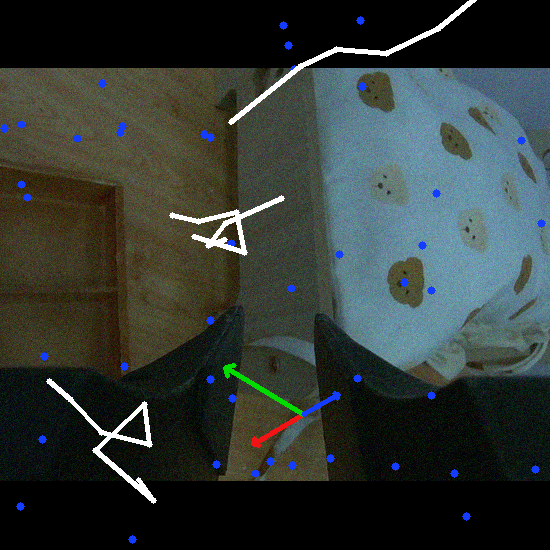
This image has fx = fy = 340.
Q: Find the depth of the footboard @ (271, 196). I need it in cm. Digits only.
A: 28.4
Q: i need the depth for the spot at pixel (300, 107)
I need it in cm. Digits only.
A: 26.6
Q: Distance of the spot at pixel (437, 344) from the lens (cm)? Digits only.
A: 26.9
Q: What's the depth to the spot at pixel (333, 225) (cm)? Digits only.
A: 27.0
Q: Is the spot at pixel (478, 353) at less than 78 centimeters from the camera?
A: Yes.
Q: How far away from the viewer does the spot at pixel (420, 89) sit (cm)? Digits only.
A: 32.4
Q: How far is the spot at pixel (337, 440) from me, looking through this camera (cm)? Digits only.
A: 8.7
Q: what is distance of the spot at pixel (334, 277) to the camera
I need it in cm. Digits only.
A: 25.9
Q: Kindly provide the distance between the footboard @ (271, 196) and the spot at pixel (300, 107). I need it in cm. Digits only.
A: 7.4
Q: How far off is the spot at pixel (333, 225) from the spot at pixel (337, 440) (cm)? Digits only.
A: 20.3
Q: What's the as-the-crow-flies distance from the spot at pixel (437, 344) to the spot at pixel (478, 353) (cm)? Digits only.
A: 24.2
